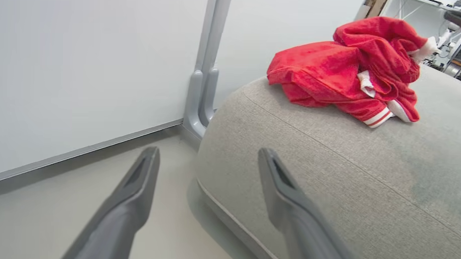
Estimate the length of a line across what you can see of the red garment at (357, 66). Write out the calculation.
Real span ≈ 19.5 cm
Edges: (287, 49), (415, 80)
Apparent span = sqrt((415 - 287)^2 + (80 - 49)^2) = 132 px
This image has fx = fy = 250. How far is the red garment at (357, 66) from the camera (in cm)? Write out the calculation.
Distance = focal length * real span / apparent span = 250 * 19.5 / 132 = 36.9 cm
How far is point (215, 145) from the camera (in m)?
0.462
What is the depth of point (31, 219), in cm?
49.8
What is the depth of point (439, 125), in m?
0.402
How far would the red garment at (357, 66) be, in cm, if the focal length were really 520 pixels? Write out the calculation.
Distance = focal length * real span / apparent span = 520 * 19.5 / 132 = 76.8 cm
